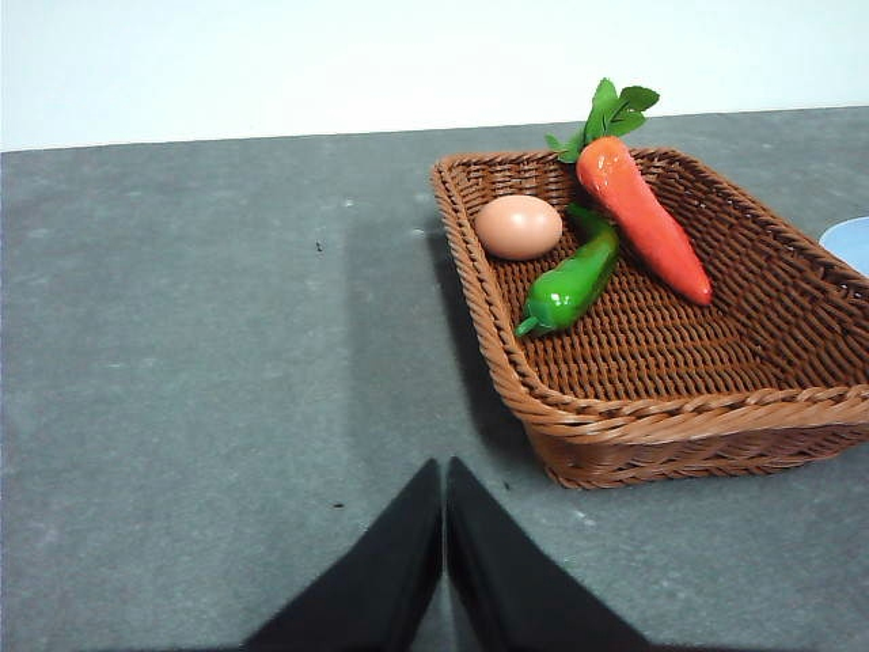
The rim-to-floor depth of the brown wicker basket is 5.5 centimeters.
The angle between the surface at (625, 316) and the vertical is 88 deg.
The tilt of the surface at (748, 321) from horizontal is 62 deg.
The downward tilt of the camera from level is 34 deg.
